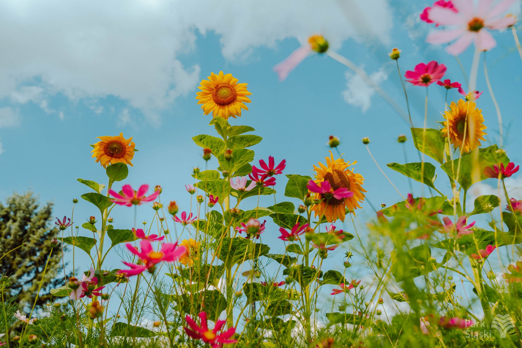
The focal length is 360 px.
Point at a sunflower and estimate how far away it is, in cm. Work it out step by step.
Pixel: (336, 182)
Edges: (336, 219), (339, 158)
Apparent size = √((339 - 336)² + (219 - 158)²) = 61 px
Physical size ≈ 16.9 cm
Depth = focal length × physical size / apparent size = 360 × 16.9 / 61 = 99.7 cm
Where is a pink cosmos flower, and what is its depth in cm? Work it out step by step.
Pixel: (209, 333)
Edges: (183, 326), (237, 341)
Apparent size = √((237 - 183)² + (341 - 326)²) = 56 px
Physical size ≈ 8.2 cm
Depth = focal length × physical size / apparent size = 360 × 8.2 / 56 = 52.7 cm
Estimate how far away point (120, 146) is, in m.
1.153
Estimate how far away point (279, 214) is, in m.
0.965
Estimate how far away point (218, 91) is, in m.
1.211
